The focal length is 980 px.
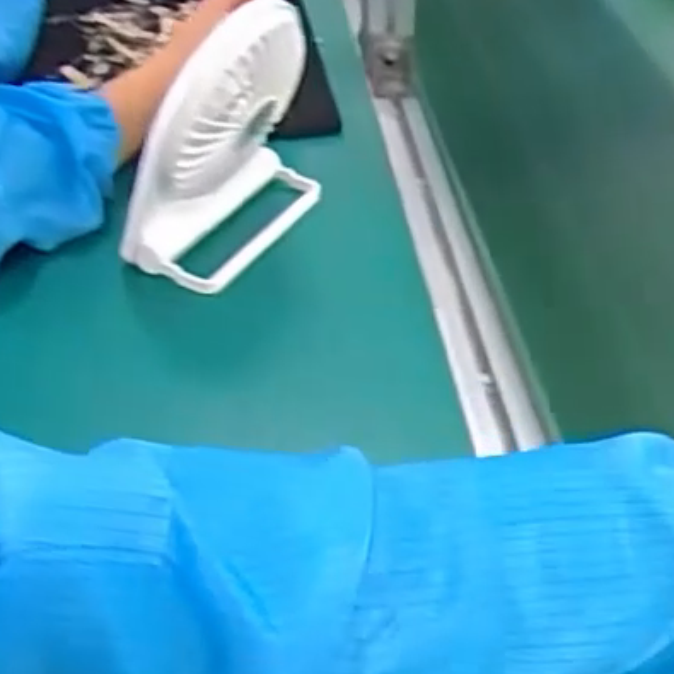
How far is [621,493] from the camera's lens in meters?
0.345

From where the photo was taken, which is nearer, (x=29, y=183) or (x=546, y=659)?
(x=546, y=659)

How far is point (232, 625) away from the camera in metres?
0.283

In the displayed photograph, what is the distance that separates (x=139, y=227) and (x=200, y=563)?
38.3 cm

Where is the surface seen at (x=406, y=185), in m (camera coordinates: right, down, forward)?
(0.055, -0.118, 0.761)

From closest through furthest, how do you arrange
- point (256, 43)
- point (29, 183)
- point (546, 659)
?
1. point (546, 659)
2. point (256, 43)
3. point (29, 183)

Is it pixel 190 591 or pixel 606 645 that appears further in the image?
pixel 606 645

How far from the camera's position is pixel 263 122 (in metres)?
0.627

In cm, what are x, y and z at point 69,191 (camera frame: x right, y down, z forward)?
(-17.8, -9.6, 66.2)

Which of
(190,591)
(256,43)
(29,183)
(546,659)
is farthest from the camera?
(29,183)

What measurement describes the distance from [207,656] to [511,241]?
0.648 meters

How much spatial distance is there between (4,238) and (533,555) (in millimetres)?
423

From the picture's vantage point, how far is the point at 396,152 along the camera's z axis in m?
0.790

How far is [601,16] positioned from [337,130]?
446mm

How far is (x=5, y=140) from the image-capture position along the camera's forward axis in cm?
65.6

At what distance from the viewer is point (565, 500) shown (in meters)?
0.340

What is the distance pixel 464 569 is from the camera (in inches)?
12.69

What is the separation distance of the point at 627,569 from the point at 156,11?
0.783m

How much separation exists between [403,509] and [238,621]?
0.077 meters

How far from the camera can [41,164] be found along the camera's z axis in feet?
2.164

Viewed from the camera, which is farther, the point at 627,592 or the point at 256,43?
the point at 256,43

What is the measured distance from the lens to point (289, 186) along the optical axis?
720mm

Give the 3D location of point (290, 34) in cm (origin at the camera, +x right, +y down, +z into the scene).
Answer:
(-2.7, -18.3, 59.8)
